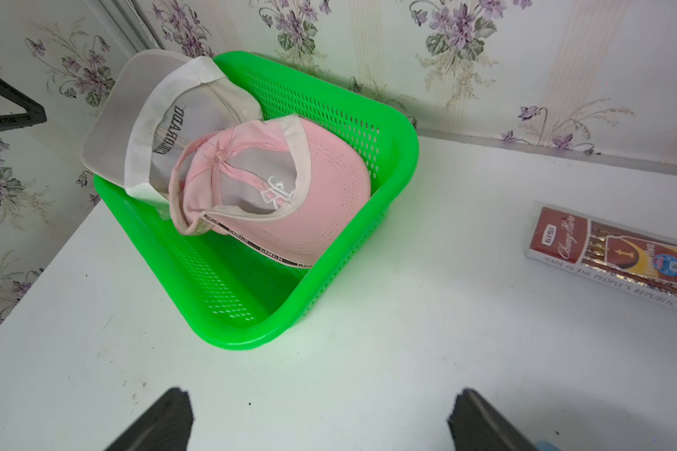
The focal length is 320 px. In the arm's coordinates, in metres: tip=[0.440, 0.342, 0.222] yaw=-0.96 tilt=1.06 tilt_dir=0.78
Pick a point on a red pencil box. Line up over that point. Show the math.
Red pencil box: pixel (640, 262)
Going straight down, the gripper lands at: (385, 431)
Offset right in the image ≈ 0.226 m
Offset up in the image ≈ 0.113 m
Image right, in the arm's axes = (cos(yaw), sin(yaw)) = (cos(-0.96), sin(-0.96)) = (0.574, -0.819)
Image up, in the arm's axes = (-sin(yaw), cos(yaw)) = (0.819, 0.574)
Move = offset right · image right + offset up · image up = 0.226 · (0.574, -0.819) + 0.113 · (0.819, 0.574) = (0.222, -0.120) m
Target = tip + move = (0.440, 0.342) + (0.222, -0.120) = (0.662, 0.222) m
Distance to move = √(0.222² + (-0.120)²) = 0.252 m
Lined up to begin with (within 0.02 m)? 0.252 ≥ 0.02, so no
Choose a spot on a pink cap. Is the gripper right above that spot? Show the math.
Pink cap: pixel (299, 180)
Going straight down, the gripper lands at: (385, 431)
Offset right in the image ≈ -0.077 m
Offset up in the image ≈ 0.256 m
Image right, in the arm's axes = (cos(yaw), sin(yaw)) = (cos(-0.96), sin(-0.96)) = (0.574, -0.819)
Image up, in the arm's axes = (-sin(yaw), cos(yaw)) = (0.819, 0.574)
Move = offset right · image right + offset up · image up = -0.077 · (0.574, -0.819) + 0.256 · (0.819, 0.574) = (0.165, 0.210) m
Target = tip + move = (0.440, 0.342) + (0.165, 0.210) = (0.605, 0.552) m
Distance to move = √(0.165² + 0.210²) = 0.267 m
Lined up (within 0.02 m)? 0.267 ≥ 0.02, so no
